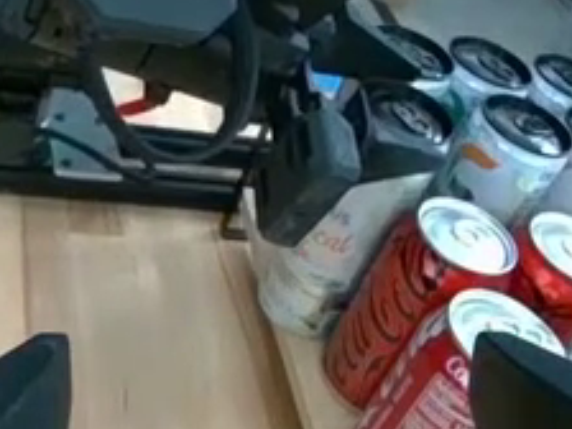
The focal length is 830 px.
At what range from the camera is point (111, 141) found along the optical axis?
2.034ft

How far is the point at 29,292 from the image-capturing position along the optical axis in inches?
20.37

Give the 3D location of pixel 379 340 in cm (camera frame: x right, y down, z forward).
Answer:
(4.8, 6.7, 44.3)

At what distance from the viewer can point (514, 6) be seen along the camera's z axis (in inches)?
145.02

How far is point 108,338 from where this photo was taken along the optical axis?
0.51 meters

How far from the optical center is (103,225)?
58.5 centimetres

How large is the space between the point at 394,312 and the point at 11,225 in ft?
0.90

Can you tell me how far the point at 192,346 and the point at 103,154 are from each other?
0.16 metres

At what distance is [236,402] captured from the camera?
1.683 feet

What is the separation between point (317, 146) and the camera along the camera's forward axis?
335mm

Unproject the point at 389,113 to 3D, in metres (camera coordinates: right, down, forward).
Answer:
(0.049, -0.049, 0.409)

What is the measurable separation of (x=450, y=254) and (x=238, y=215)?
0.857 feet

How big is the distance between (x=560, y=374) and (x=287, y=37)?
282 millimetres

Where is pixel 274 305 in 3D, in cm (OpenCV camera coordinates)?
(-0.9, 5.7, 51.9)

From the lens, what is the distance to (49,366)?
92 mm

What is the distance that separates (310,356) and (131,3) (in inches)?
11.24

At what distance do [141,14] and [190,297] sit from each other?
0.32m

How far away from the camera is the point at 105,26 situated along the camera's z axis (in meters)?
0.27
